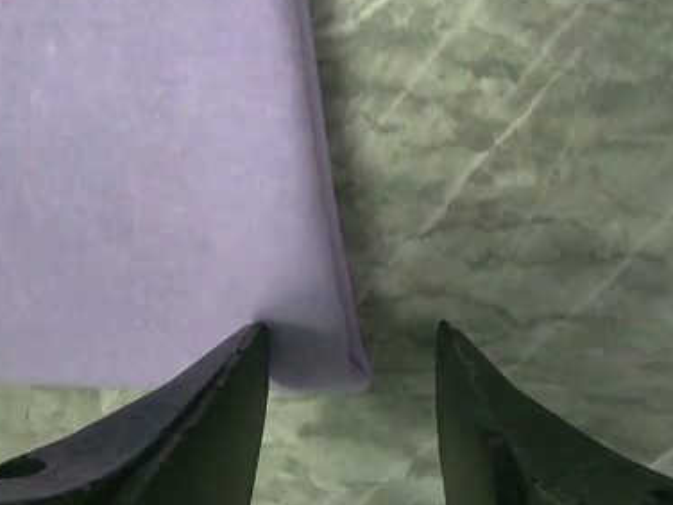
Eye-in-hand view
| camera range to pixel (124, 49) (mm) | 140 |
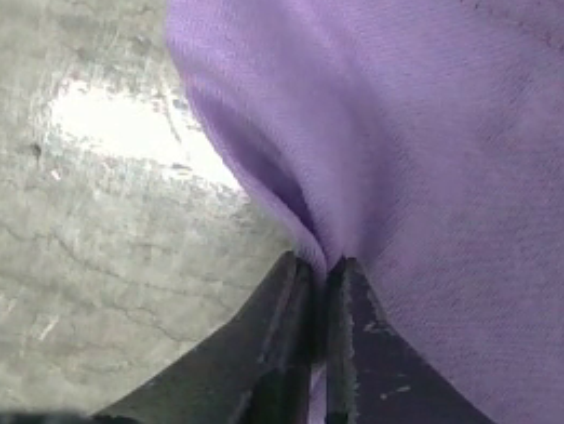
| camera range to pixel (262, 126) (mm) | 142 |
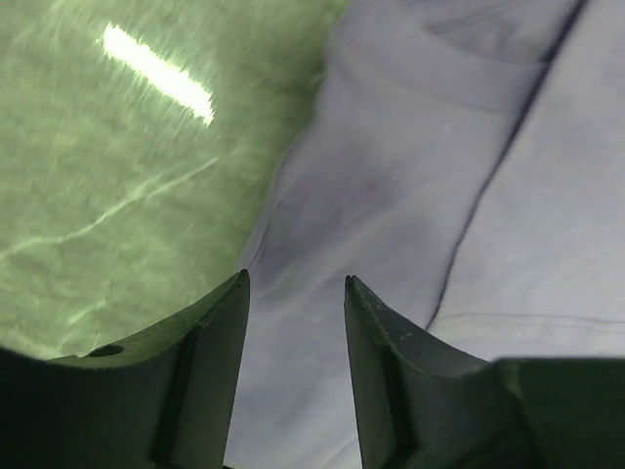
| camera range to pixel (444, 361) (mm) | 69 |
